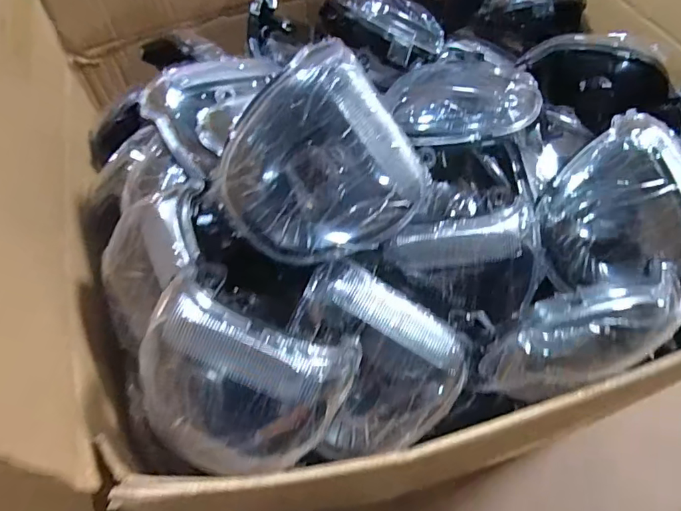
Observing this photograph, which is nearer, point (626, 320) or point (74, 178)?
point (626, 320)

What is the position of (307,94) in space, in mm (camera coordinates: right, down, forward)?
(-20, -96, 304)

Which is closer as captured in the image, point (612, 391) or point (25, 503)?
point (612, 391)

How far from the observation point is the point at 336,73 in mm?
312

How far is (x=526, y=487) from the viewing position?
2.620 ft

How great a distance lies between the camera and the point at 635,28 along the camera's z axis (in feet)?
1.850

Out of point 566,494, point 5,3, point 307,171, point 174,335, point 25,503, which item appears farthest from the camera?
point 566,494

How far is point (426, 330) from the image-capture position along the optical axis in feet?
1.150

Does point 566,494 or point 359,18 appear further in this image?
point 566,494

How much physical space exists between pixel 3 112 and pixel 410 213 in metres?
0.288

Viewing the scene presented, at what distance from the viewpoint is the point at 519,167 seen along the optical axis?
42.0 cm

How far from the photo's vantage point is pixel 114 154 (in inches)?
19.25

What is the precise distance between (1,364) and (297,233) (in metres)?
0.198

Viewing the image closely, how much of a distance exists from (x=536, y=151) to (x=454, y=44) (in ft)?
0.752

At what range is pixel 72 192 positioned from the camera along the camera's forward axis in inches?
18.18

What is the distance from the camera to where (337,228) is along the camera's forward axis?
35.3 centimetres

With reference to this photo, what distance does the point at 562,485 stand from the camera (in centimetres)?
78.0

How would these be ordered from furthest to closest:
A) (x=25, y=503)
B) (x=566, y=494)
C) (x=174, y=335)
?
(x=566, y=494)
(x=25, y=503)
(x=174, y=335)

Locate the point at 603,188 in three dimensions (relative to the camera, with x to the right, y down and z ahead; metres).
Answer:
(0.197, -0.051, 0.379)

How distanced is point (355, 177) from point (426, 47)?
0.239m

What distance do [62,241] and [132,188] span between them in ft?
0.226

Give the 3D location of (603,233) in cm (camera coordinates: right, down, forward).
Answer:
(20.3, -1.7, 39.0)

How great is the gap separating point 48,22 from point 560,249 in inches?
19.89
